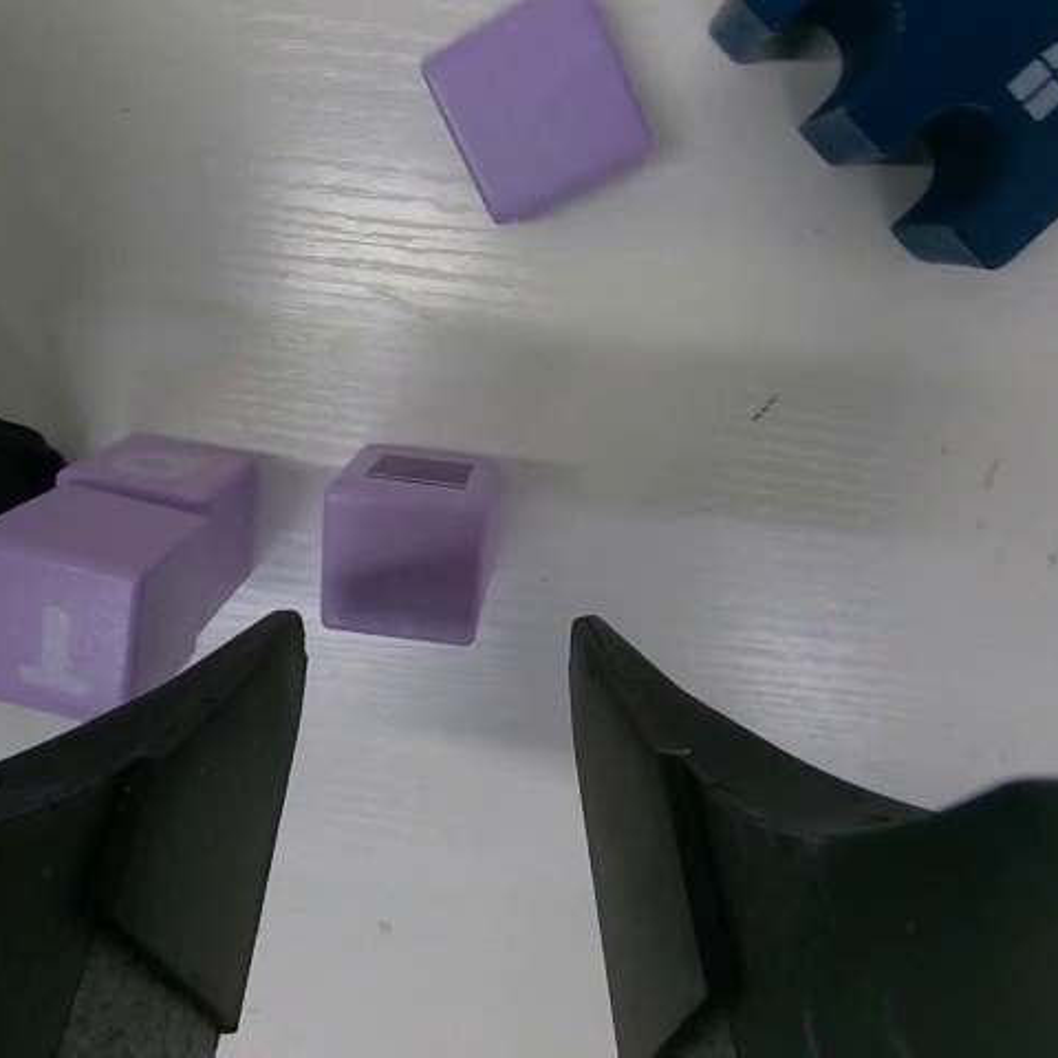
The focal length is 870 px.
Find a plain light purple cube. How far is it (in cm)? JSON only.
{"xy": [186, 474], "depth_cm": 16.8}
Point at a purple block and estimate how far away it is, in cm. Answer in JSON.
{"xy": [532, 93], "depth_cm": 15.0}
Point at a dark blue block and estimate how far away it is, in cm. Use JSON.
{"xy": [1028, 111], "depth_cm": 12.3}
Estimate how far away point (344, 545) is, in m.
0.157
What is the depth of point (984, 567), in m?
0.176
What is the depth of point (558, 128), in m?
0.151
